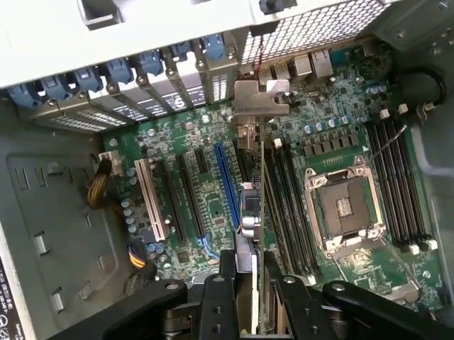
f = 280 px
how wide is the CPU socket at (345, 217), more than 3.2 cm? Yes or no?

yes

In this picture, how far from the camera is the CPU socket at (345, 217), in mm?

299 mm

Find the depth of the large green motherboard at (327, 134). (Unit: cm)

29.7 cm

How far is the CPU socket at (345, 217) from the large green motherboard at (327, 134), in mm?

92 mm

